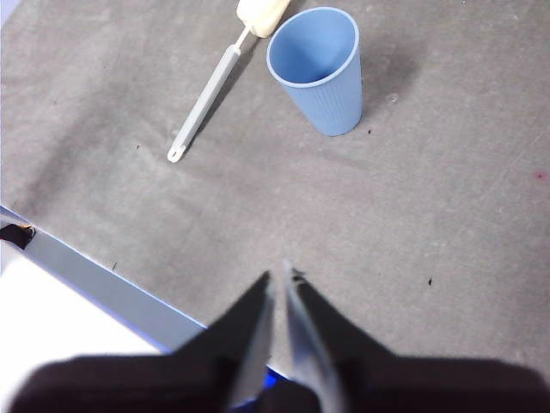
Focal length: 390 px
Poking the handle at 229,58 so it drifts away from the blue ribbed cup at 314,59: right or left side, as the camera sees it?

right

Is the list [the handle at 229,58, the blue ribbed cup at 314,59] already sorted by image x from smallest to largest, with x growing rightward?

yes

